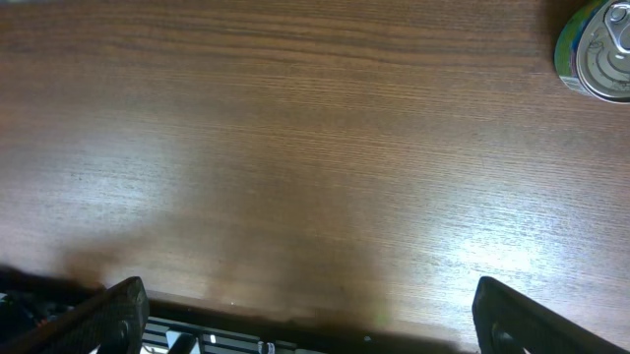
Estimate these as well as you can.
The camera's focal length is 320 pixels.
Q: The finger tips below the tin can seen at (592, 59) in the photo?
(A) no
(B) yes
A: (B)
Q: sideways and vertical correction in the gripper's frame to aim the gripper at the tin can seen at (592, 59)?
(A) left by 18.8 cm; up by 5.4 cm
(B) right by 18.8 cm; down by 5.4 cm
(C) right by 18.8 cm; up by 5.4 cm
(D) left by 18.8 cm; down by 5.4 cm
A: (C)
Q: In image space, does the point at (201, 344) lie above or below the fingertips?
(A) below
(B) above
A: (A)
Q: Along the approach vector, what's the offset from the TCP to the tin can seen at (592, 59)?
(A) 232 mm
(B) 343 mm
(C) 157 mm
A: (C)
